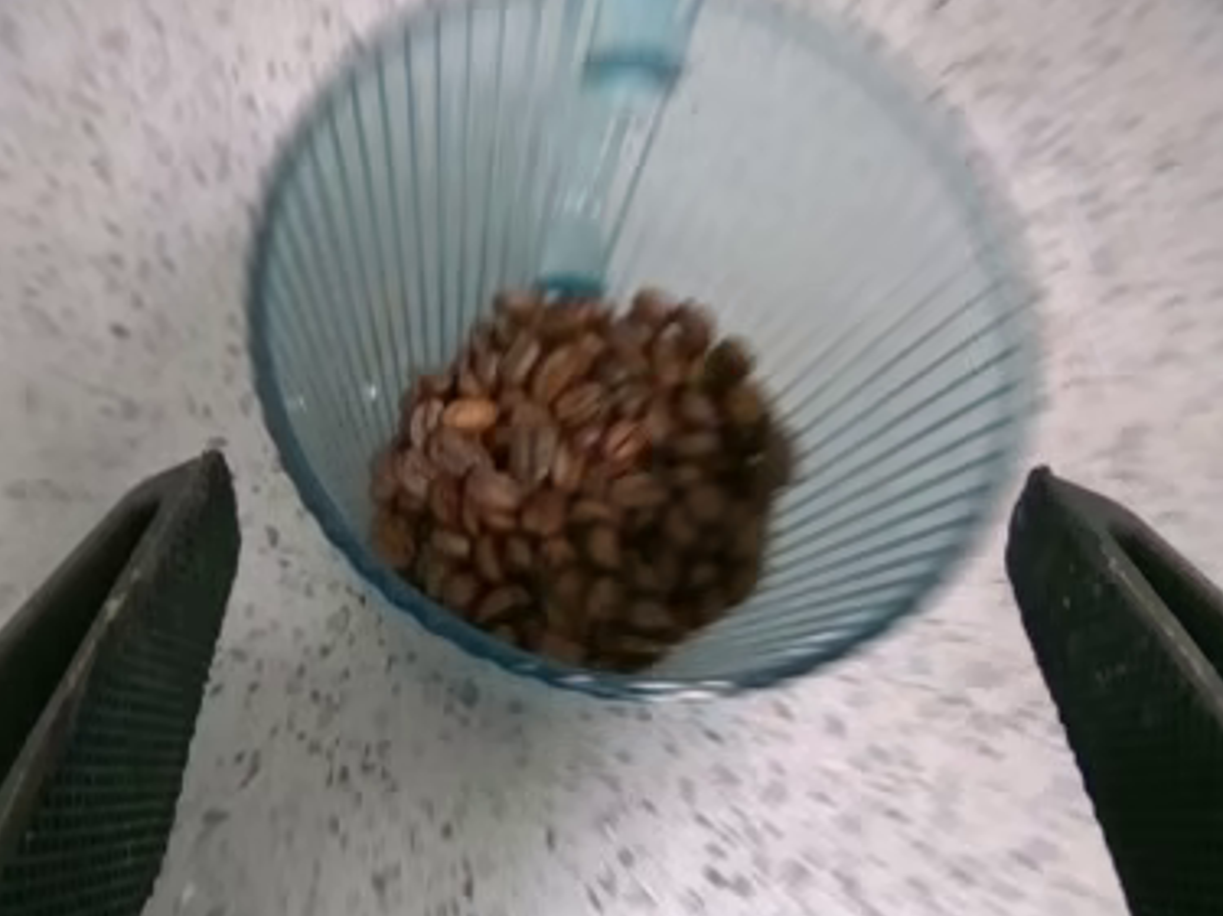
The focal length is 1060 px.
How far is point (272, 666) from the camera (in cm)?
20.3
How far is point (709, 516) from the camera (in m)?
0.167
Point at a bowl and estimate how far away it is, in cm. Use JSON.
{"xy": [790, 200], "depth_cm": 14.0}
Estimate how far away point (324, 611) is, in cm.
20.7
